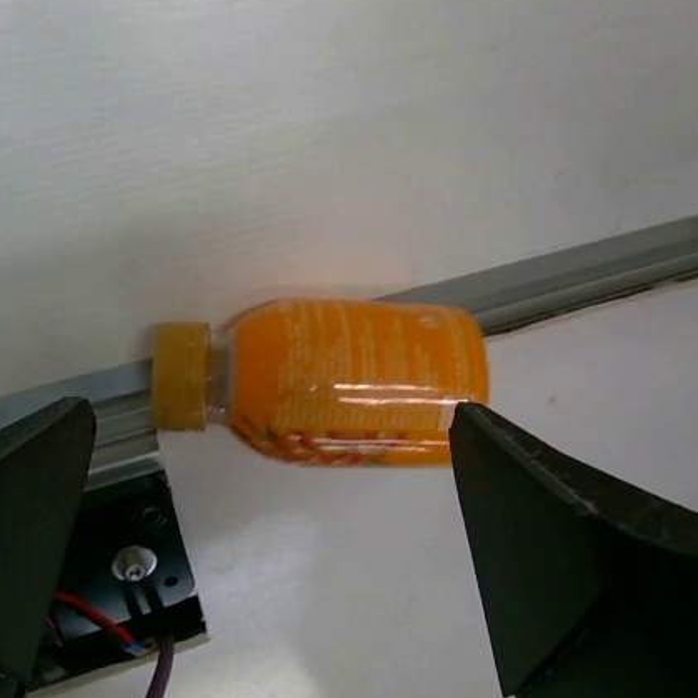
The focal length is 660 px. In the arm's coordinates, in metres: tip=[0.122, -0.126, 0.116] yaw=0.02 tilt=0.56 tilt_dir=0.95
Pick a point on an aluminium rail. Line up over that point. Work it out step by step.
Aluminium rail: pixel (638, 260)
Where the gripper would land: (176, 268)
Error right in the image: about 0.222 m
Error up in the image: about -0.022 m
Image right, in the arm's axes = (cos(yaw), sin(yaw)) = (cos(0.02), sin(0.02)) = (1.000, 0.020)
Image up, in the arm's axes = (-sin(yaw), cos(yaw)) = (-0.020, 1.000)
Move = error right * image right + error up * image up = 0.222 * (1.000, 0.020) + (-0.022) * (-0.020, 1.000) = (0.222, -0.018) m
Goal = tip + move = (0.122, -0.126) + (0.222, -0.018) = (0.344, -0.144) m
Distance to move = sqrt(0.222^2 + (-0.018)^2) = 0.223 m
Lined up to begin with (within 0.02 m)? 0.223 >= 0.02, so no
